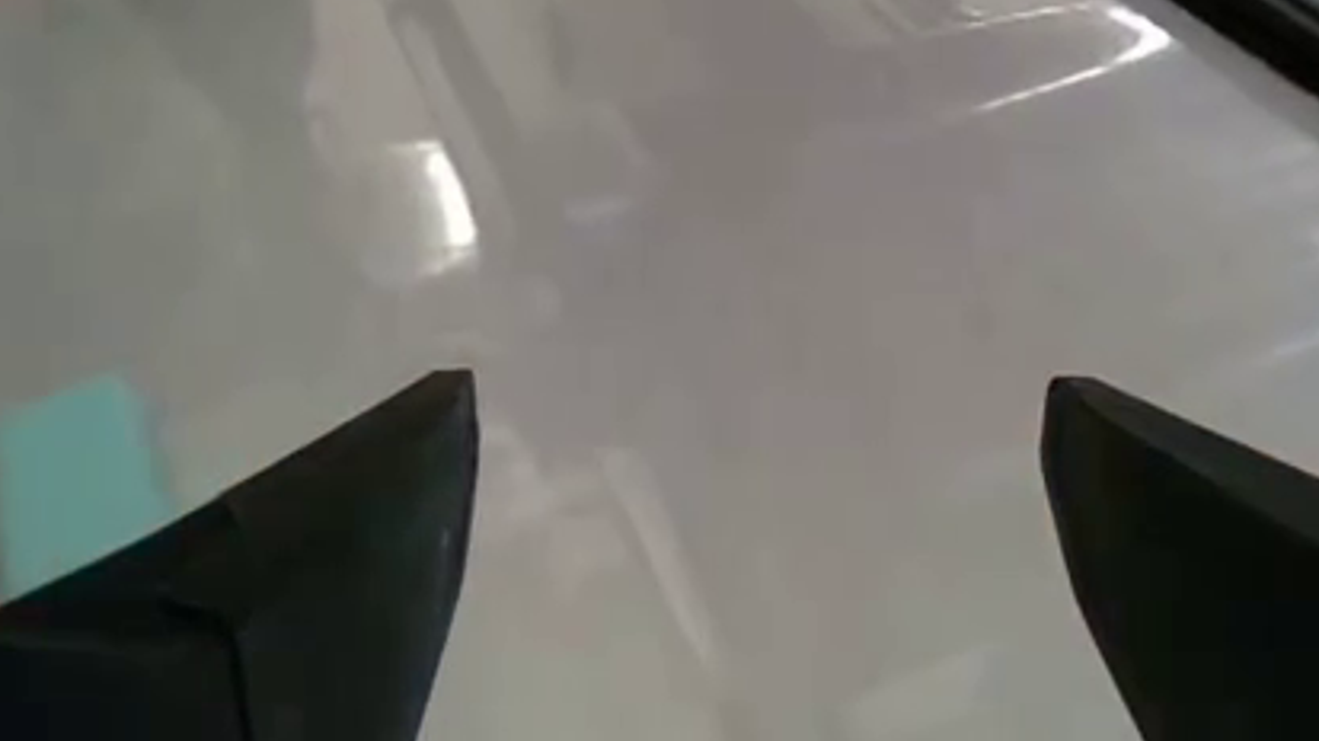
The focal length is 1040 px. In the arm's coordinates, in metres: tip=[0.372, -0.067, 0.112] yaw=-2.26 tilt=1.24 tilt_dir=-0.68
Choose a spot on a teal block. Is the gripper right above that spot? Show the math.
Teal block: pixel (81, 499)
Spot straight below the gripper: below the image
Offset right in the image ≈ -0.134 m
Offset up in the image ≈ 0.062 m
Image right, in the arm's axes = (cos(yaw), sin(yaw)) = (cos(-2.26), sin(-2.26)) = (-0.636, -0.772)
Image up, in the arm's axes = (-sin(yaw), cos(yaw)) = (0.772, -0.636)
Move = offset right · image right + offset up · image up = -0.134 · (-0.636, -0.772) + 0.062 · (0.772, -0.636) = (0.133, 0.064) m
Target = tip + move = (0.372, -0.067) + (0.133, 0.064) = (0.505, -0.003) m
Length of the move = √(0.133² + 0.064²) = 0.148 m
Lined up (within 0.02 m)? 0.148 ≥ 0.02, so no
